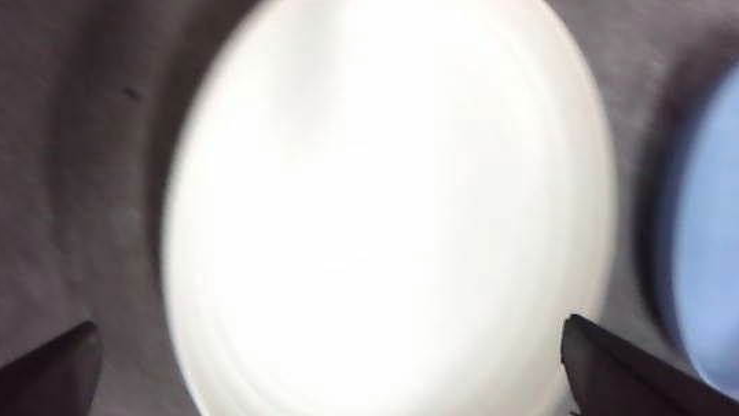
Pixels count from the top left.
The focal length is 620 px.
<question>How far left/right must the TCP travel to sit in line with the blue plate @ 710,254 (centimeters)?</question>
<answer>Estimate: 22.0 centimeters right.</answer>
<question>How far do I shift left or right to line up with the white plate @ 389,227 (centimeters)?</question>
<answer>From here, 2.1 centimeters right.</answer>
<question>The white plate @ 389,227: still ahead of the fingertips after they advance 30 centimeters in the direction they face?</question>
<answer>no</answer>
<question>How deep is the blue plate @ 710,254 relative to the fingertips, in the gripper's pointing direction (centimeters)?</question>
<answer>About 22.6 centimeters along the axis.</answer>
